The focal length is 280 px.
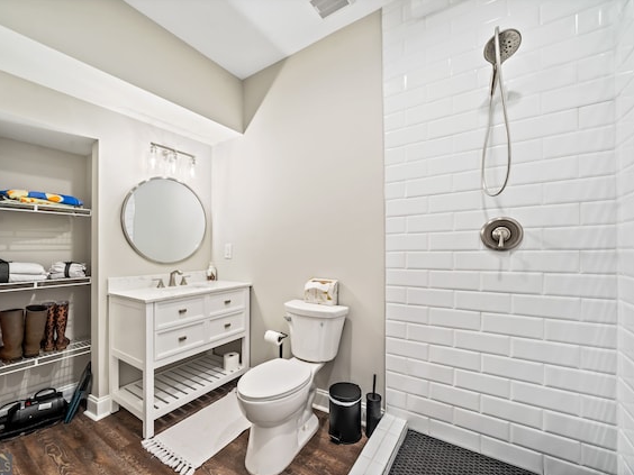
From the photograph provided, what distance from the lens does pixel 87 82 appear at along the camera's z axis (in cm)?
169

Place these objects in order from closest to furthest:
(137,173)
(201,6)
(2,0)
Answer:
(2,0), (201,6), (137,173)

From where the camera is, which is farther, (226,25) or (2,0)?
(226,25)

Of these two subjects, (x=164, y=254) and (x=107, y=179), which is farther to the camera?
(x=164, y=254)

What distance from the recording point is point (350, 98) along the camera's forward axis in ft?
6.39

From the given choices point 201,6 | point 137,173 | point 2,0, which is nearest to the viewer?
point 2,0

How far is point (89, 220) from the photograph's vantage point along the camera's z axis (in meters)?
2.09

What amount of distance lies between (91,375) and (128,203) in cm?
126

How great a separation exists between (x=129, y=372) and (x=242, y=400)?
128 centimetres

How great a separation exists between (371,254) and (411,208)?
15.0 inches

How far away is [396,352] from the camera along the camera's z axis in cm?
174

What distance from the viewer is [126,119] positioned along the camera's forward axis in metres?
2.05

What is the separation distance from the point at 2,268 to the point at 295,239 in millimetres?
1776

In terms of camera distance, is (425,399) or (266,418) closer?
(266,418)

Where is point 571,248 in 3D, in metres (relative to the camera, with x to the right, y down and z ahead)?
(1.12, 0.05, 1.33)

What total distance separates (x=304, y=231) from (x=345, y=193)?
430 mm

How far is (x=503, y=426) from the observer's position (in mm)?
1446

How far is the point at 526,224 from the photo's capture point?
4.62ft

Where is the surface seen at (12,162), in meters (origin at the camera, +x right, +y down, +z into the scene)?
(-2.04, -0.50, 1.77)

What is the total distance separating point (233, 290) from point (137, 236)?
2.78 ft

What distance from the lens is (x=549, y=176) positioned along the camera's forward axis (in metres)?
1.37

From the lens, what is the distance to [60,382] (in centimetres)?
193

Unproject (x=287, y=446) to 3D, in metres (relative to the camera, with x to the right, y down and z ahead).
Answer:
(-0.16, 1.11, 1.49)
